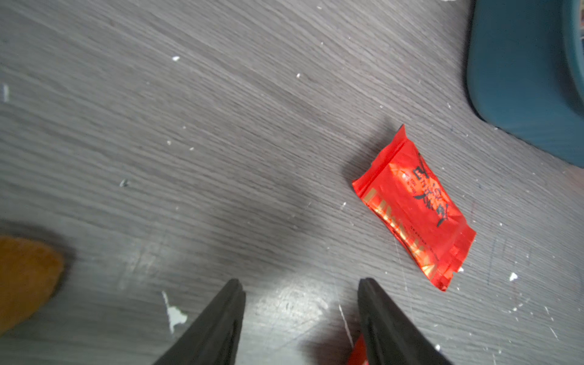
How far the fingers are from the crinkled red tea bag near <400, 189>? About 85 mm straight-line.
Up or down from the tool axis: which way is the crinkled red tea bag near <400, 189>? Move up.
